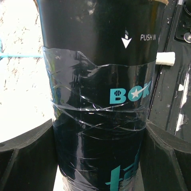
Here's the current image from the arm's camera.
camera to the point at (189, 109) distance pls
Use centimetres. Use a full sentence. From the viewpoint of this photo, the point at (189, 109) is 32.2cm away.
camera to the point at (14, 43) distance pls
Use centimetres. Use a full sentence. From the viewpoint of this photo, the point at (14, 43) is 40.6cm away.
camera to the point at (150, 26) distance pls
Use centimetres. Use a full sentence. From the viewpoint of this photo, the point at (150, 26) is 6.5cm away.
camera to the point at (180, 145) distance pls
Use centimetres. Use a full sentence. From the viewpoint of this photo, the point at (180, 145) is 7.2cm away.
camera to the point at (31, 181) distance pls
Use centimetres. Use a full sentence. From the viewpoint of this photo, the point at (31, 181) is 8.0cm away.
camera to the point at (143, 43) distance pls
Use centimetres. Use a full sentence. From the viewpoint of this photo, the point at (143, 43) is 6.7cm away.
